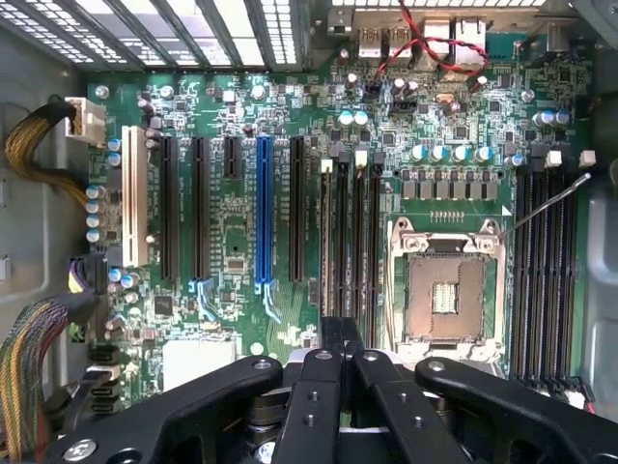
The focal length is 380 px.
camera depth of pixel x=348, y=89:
240 millimeters
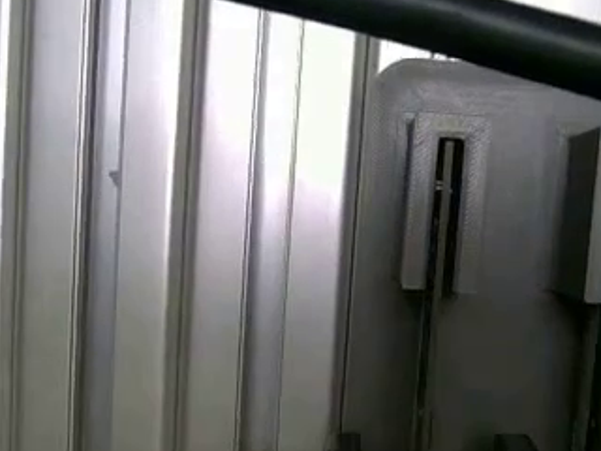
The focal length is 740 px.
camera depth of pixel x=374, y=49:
173 millimeters
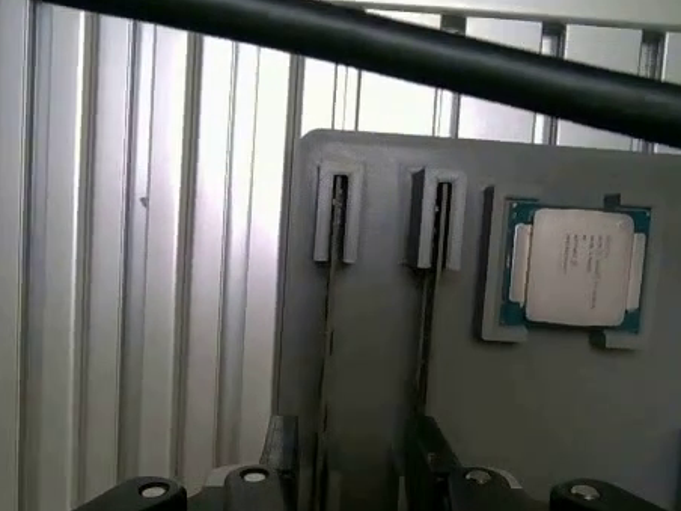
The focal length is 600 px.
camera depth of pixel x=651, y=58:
246 millimeters
